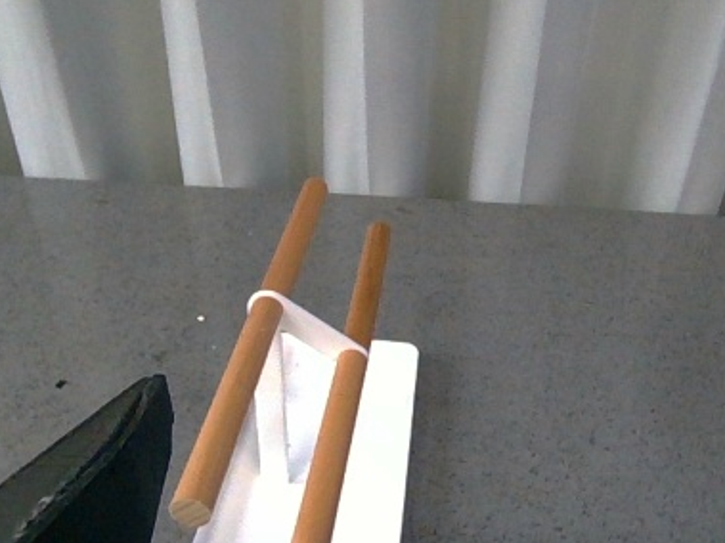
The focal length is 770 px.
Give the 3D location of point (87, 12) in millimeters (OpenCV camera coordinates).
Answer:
(-242, -228, 676)

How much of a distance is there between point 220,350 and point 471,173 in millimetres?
307

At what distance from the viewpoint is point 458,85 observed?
67.8 centimetres

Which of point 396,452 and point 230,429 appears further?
point 396,452

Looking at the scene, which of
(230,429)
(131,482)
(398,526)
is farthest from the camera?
(398,526)

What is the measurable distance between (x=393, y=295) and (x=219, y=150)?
0.764 feet

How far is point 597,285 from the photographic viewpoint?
0.610m

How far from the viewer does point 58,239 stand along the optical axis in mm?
664

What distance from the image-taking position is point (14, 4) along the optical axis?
0.648 metres

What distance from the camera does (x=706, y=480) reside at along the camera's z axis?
0.439 metres

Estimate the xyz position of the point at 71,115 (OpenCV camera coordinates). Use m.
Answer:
(-0.266, -0.144, 0.711)

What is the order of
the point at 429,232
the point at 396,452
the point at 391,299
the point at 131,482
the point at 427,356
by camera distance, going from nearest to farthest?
the point at 131,482 < the point at 396,452 < the point at 427,356 < the point at 391,299 < the point at 429,232

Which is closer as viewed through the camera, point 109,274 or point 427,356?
point 427,356

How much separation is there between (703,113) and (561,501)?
38.9 cm

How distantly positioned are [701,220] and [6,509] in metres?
0.722

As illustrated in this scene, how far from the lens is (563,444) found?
1.523 feet

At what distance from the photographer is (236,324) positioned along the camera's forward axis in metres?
0.563

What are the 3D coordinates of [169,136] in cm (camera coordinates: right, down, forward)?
(-18.6, -13.1, 74.6)

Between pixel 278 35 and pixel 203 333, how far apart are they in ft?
0.926

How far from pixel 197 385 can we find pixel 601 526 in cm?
26.5

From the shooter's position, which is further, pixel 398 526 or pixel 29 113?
pixel 29 113

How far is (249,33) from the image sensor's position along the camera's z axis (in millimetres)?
665

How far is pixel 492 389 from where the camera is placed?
50.6 centimetres
